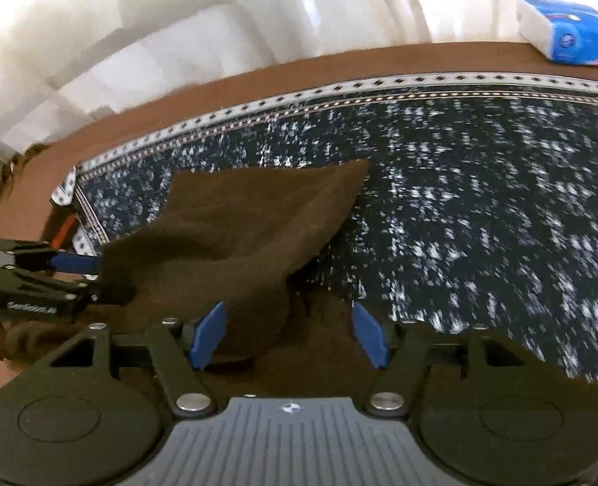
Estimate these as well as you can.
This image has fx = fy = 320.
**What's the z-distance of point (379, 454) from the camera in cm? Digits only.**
4.4

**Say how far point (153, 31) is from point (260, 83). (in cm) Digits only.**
22.0

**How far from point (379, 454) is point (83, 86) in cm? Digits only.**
72.0

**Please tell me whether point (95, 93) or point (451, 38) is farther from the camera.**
point (95, 93)

